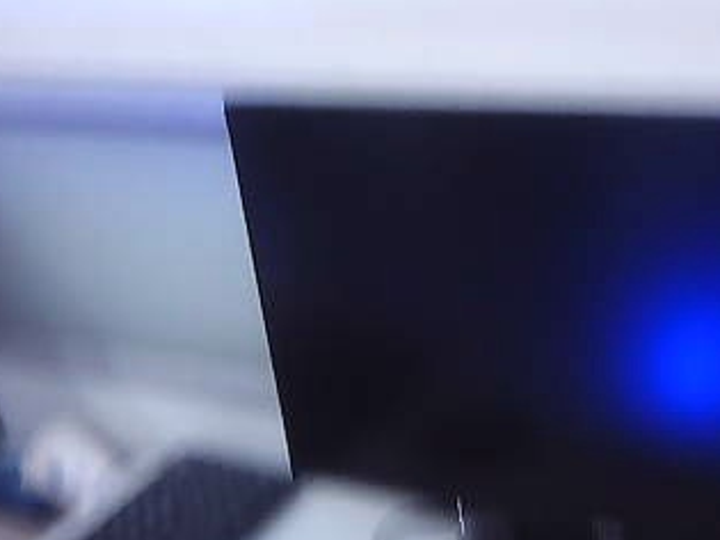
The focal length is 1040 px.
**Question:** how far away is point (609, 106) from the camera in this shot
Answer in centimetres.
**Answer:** 59.0 cm

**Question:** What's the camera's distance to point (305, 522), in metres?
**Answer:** 0.930 m

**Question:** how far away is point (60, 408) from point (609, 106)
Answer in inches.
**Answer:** 28.8 in

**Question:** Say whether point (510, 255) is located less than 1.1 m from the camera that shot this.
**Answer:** yep

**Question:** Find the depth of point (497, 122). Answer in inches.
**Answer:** 24.7 in

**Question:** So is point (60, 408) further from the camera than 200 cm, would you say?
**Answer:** nope

